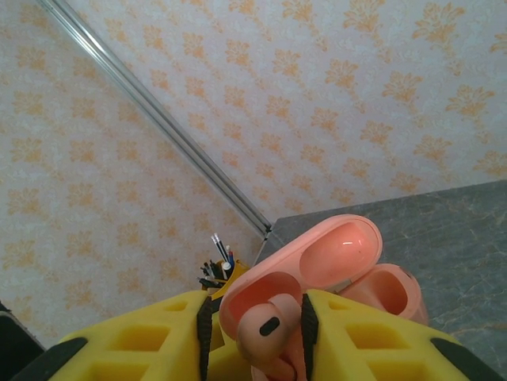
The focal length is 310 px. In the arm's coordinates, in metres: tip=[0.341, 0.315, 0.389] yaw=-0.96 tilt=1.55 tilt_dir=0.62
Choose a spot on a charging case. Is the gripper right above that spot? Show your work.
Charging case: pixel (341, 254)
Going straight down, the gripper lands at: (265, 311)
Gap right in the image ≈ 0.026 m
Gap up in the image ≈ 0.016 m
Image right, in the arm's axes = (cos(yaw), sin(yaw)) = (cos(-0.96), sin(-0.96)) = (0.574, -0.819)
Image up, in the arm's axes = (-sin(yaw), cos(yaw)) = (0.819, 0.574)
Move = gap right × image right + gap up × image up = 0.026 × (0.574, -0.819) + 0.016 × (0.819, 0.574) = (0.028, -0.012) m
Goal = tip + move = (0.341, 0.315) + (0.028, -0.012) = (0.369, 0.303) m
Distance to move = √(0.028² + (-0.012)²) = 0.030 m
Lined up (within 0.02 m)? 0.030 ≥ 0.02, so no
